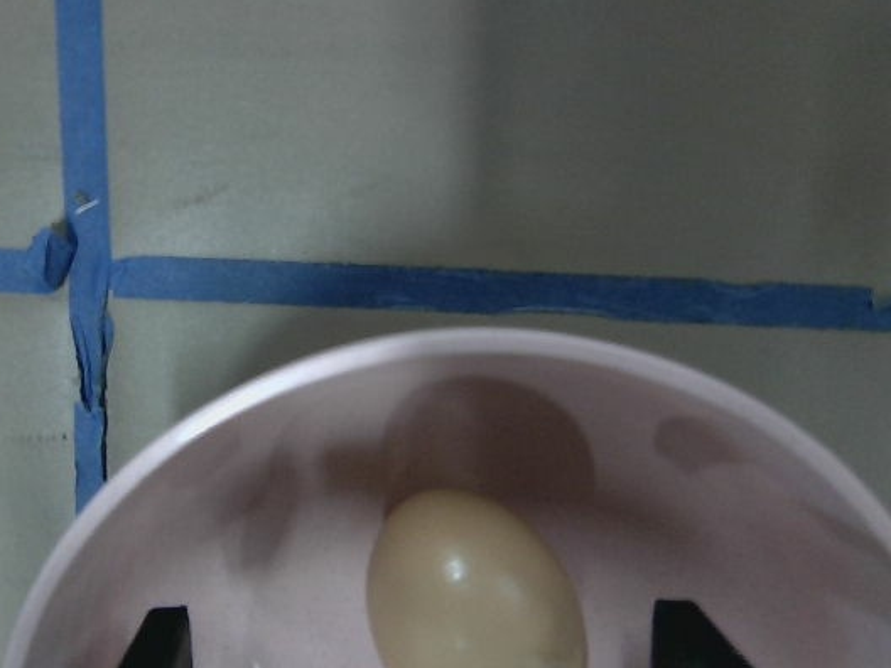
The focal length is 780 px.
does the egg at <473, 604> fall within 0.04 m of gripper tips yes
